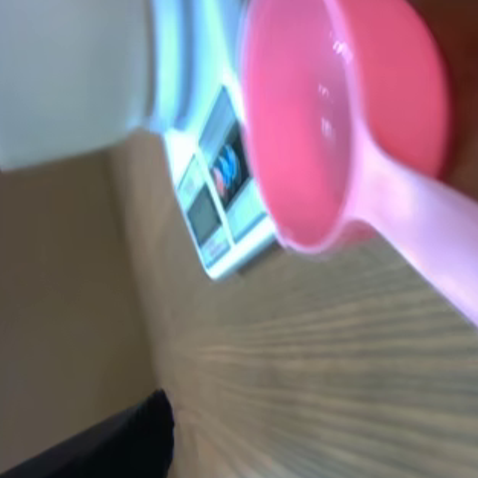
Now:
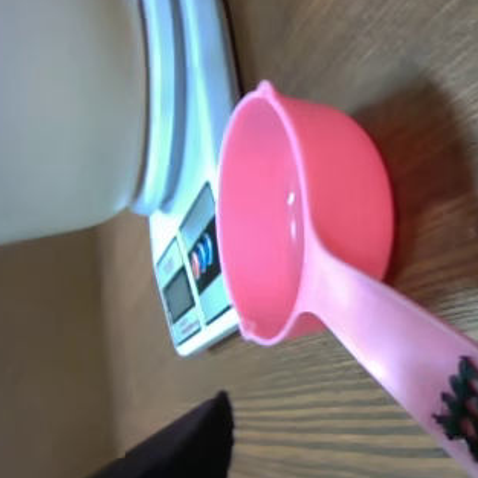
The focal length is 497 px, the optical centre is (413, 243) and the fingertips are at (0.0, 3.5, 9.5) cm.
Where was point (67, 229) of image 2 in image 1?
[79, 152]
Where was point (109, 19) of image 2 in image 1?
out of view
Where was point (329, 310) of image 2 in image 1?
[385, 219]
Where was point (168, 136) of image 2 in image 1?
[176, 40]
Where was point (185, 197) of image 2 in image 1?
[200, 109]
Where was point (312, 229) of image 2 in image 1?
[363, 126]
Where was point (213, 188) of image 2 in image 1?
[231, 92]
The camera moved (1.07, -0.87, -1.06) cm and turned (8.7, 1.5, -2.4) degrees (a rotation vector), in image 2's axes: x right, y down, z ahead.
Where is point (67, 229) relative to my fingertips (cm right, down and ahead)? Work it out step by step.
In image 1: (79, 152)
Lens distortion: small, but the parallax is too slight for a reliable depth
Depth by eye ≈ 25.0 cm
Right of the camera ≈ -17.6 cm
Down from the camera ≈ -0.7 cm
From the fingertips = (right, down, depth) - fingertips = (-17.6, -0.7, 25.0) - (0.0, 3.5, 9.5) = (-17.6, -4.2, 15.5) cm
Between the fingers? no
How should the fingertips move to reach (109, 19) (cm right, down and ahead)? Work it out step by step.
In image 1: out of view, so can't triangulate
Depth by eye ≈ 21.4 cm
Right of the camera ≈ -13.3 cm
Down from the camera ≈ -9.8 cm
From the fingertips = (right, down, depth) - fingertips = (-13.3, -9.8, 21.4) - (0.0, 3.5, 9.5) = (-13.3, -13.3, 11.9) cm
Between the fingers? no
